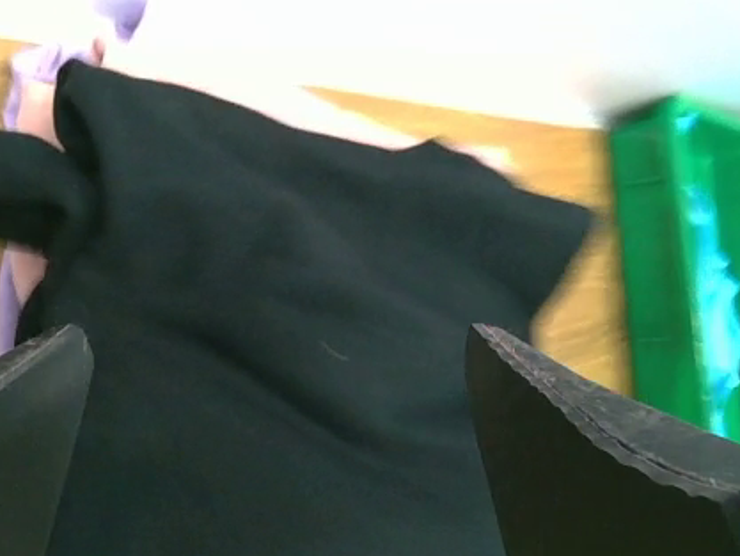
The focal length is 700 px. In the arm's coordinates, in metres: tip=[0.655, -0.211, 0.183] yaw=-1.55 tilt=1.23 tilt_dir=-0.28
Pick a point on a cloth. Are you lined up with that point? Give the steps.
Cloth: at (275, 500)
Going straight down, the gripper lands at: (105, 365)
Gap right in the image ≈ 0.053 m
Gap up in the image ≈ -0.041 m
Image right, in the arm's axes = (cos(yaw), sin(yaw)) = (cos(-1.55), sin(-1.55)) = (0.021, -1.000)
Image up, in the arm's axes = (-sin(yaw), cos(yaw)) = (1.000, 0.021)
Move = gap right × image right + gap up × image up = 0.053 × (0.021, -1.000) + (-0.041) × (1.000, 0.021) = (-0.040, -0.054) m
Goal = tip + move = (0.655, -0.211) + (-0.040, -0.054) = (0.615, -0.265) m
Distance to move = √((-0.040)² + (-0.054)²) = 0.067 m
Lined up (within 0.02 m)? 0.067 ≥ 0.02, so no
